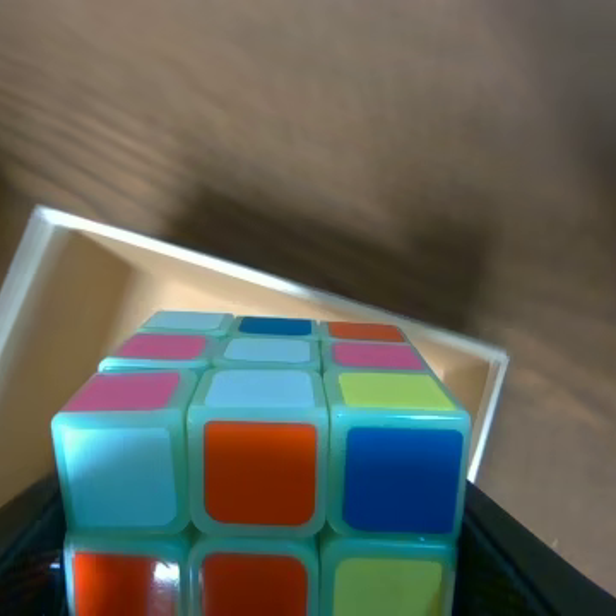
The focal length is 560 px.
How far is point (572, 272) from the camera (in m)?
0.29
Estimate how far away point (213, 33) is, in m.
0.34
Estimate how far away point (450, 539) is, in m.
0.07
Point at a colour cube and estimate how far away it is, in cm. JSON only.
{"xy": [117, 426], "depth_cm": 7.3}
